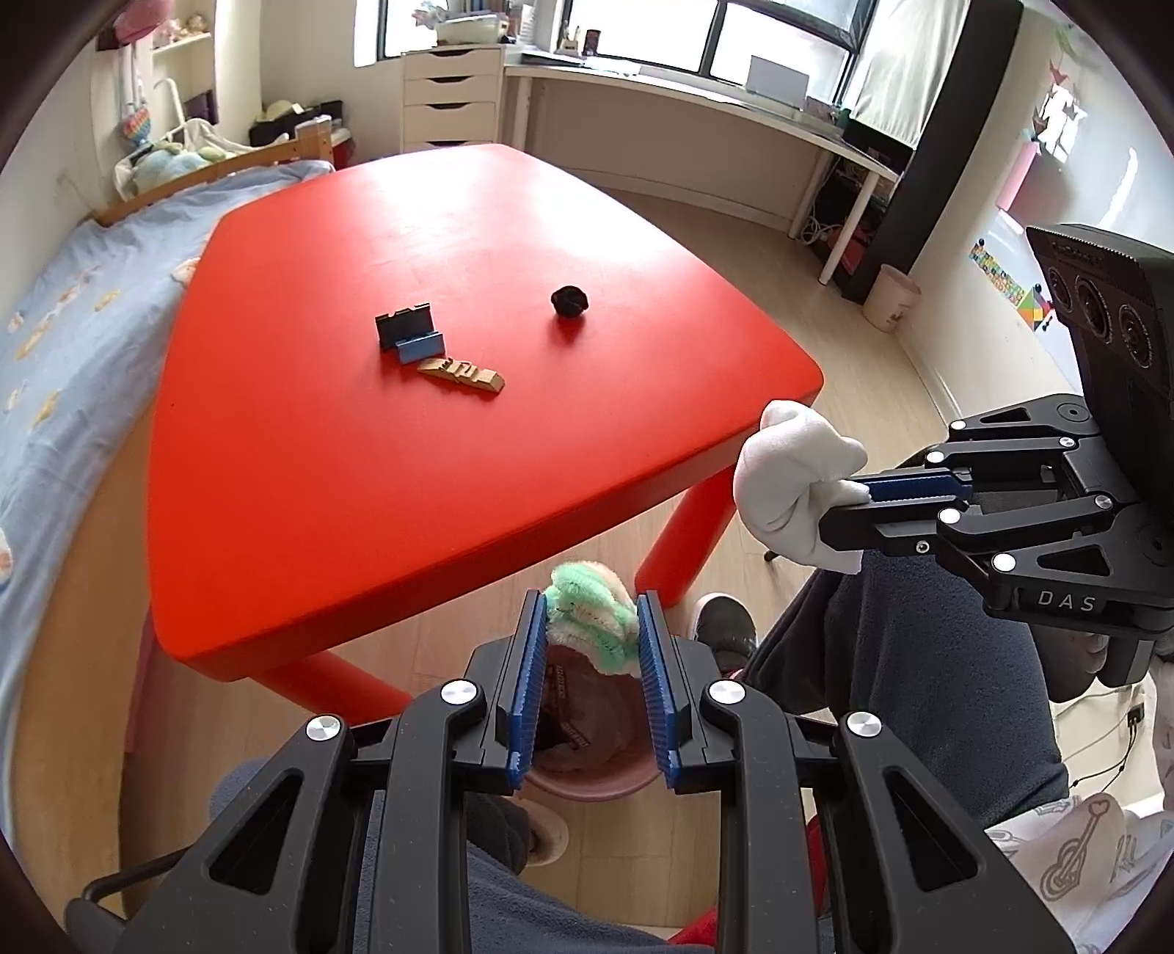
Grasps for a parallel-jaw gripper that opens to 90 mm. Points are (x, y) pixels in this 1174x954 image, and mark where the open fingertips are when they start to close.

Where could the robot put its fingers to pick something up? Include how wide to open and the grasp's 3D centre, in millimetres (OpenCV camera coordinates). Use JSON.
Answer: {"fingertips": [[542, 313], [596, 307]], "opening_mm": 43, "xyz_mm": [-17, -142, 322]}

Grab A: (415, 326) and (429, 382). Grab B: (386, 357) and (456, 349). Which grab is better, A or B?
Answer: B

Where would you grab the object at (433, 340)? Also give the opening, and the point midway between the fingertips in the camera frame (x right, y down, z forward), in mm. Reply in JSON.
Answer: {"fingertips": [[387, 358], [455, 346]], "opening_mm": 48, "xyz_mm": [-115, -98, 279]}

